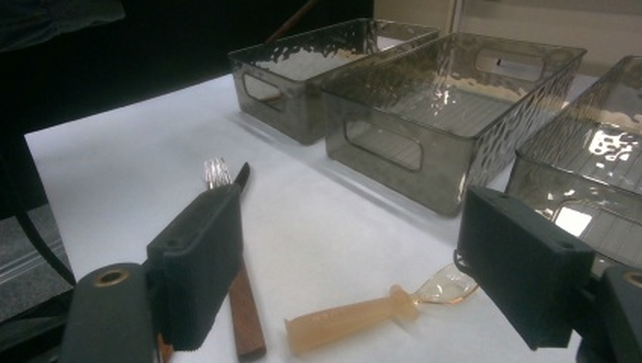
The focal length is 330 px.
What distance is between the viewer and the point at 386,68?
371 millimetres

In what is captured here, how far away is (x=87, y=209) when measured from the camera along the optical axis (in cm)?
31.0

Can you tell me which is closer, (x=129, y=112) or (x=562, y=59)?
(x=562, y=59)

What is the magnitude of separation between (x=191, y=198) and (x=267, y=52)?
9.74 inches

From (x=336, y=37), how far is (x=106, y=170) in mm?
383

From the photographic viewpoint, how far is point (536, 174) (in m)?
0.200

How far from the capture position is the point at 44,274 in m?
1.089

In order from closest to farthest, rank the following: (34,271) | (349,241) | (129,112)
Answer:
(349,241), (129,112), (34,271)

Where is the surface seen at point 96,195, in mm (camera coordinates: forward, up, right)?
(326, -14, -224)

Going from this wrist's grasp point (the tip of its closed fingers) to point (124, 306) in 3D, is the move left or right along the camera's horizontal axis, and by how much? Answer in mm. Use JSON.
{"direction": "left", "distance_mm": 41}

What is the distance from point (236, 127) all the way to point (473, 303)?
33.1cm

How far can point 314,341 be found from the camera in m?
0.186

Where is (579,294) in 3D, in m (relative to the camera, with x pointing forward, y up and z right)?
(0.066, -0.023, 0.052)

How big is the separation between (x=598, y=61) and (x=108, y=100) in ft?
5.386

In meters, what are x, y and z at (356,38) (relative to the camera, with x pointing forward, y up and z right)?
(0.560, 0.244, 0.061)

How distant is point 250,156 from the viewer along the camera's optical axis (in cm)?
36.6

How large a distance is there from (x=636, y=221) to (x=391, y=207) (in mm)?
155

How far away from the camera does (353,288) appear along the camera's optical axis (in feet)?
0.734

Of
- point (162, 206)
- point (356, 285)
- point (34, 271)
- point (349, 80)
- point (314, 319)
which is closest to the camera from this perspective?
point (314, 319)

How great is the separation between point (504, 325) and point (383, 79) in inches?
10.78

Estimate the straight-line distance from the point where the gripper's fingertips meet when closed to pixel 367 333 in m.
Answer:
0.122

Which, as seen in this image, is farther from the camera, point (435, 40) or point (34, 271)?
point (34, 271)

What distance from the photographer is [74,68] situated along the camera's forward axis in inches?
28.81

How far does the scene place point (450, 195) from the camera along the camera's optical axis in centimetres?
25.7

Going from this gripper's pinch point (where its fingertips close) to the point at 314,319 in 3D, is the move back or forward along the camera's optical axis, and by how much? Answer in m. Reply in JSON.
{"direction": "forward", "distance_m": 0.077}

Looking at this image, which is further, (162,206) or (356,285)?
(162,206)

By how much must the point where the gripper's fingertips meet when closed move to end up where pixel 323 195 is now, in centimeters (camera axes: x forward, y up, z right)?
(19.2, -0.7, -0.6)
